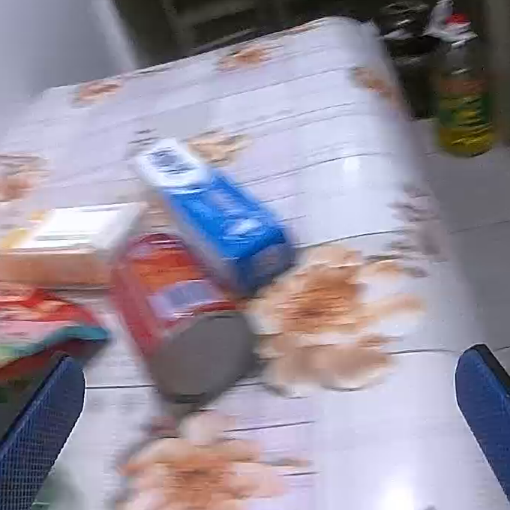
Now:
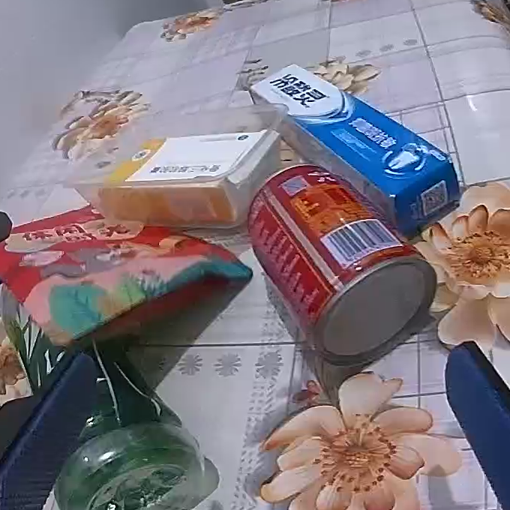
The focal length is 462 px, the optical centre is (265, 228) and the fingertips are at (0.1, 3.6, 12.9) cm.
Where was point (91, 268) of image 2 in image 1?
out of view
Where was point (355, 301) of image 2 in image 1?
[182, 351]
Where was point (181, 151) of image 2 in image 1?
[62, 221]
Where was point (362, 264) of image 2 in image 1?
[182, 319]
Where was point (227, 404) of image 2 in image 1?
[91, 437]
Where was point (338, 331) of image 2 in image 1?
[174, 375]
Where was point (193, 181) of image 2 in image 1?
[69, 248]
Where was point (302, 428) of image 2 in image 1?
[152, 457]
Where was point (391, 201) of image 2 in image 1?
[227, 263]
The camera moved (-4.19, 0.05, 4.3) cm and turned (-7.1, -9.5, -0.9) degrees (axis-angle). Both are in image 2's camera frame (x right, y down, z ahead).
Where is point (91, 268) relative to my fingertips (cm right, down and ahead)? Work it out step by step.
Same point in image 1: out of view, so can't triangulate
Depth ≈ 25.5 cm
Right of the camera ≈ -10.2 cm
Down from the camera ≈ 2.3 cm
Offset = (right, down, depth) - fingertips = (-10.2, 2.3, 25.5) - (0.1, 3.6, 12.9) = (-10.3, -1.3, 12.6) cm
Between the fingers? no
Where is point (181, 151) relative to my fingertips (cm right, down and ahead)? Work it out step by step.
Same point in image 1: (62, 221)
Lens distortion: too large to triangulate
Depth ≈ 34.4 cm
Right of the camera ≈ -6.4 cm
Down from the camera ≈ -5.9 cm
Offset = (right, down, depth) - fingertips = (-6.4, -5.9, 34.4) - (0.1, 3.6, 12.9) = (-6.5, -9.5, 21.5) cm
Between the fingers? no
